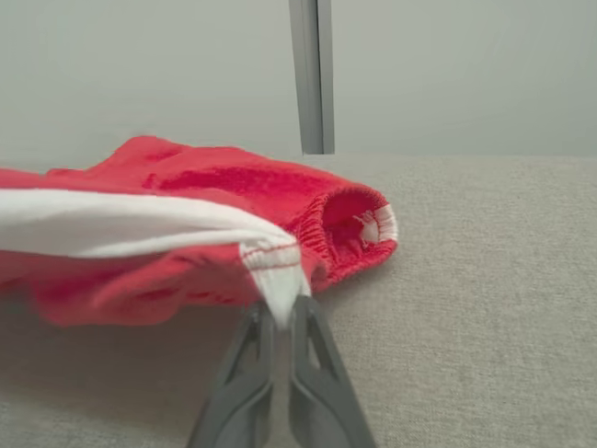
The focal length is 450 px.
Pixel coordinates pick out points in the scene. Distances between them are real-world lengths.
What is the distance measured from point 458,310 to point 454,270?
0.032 meters

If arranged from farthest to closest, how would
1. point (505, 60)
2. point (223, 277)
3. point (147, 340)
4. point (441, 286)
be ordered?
1. point (505, 60)
2. point (441, 286)
3. point (147, 340)
4. point (223, 277)

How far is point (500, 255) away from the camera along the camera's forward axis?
0.849 feet

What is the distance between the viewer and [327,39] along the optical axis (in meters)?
0.674

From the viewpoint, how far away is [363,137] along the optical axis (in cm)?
73.5

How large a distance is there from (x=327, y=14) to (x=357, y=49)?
0.206ft

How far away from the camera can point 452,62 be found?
0.650 metres

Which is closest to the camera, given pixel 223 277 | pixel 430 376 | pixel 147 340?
pixel 223 277

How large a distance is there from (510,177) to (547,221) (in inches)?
3.03

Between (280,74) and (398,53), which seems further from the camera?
(280,74)

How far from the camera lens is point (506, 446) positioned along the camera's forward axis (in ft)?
0.525

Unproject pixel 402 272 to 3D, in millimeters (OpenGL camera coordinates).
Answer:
(56, -27, -248)

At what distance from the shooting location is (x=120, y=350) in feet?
0.690

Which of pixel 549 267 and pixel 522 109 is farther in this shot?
pixel 522 109

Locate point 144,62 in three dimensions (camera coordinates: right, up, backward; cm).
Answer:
(-25.3, 26.5, -75.8)

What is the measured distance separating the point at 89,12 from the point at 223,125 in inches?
10.65

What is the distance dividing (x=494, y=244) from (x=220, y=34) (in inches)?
23.00

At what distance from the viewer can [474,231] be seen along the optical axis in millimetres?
284

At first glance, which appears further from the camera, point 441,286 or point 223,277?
point 441,286

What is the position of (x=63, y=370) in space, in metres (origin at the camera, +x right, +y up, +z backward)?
(-0.111, -0.069, -0.203)

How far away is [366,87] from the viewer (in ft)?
2.280

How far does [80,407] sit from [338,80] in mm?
610

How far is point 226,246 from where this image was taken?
0.347 ft
